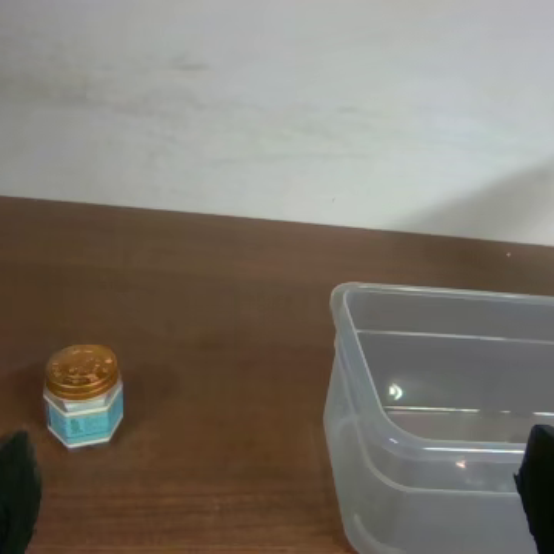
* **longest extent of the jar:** 59 mm
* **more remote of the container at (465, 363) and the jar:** the container
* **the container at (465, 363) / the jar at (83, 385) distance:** 249 mm
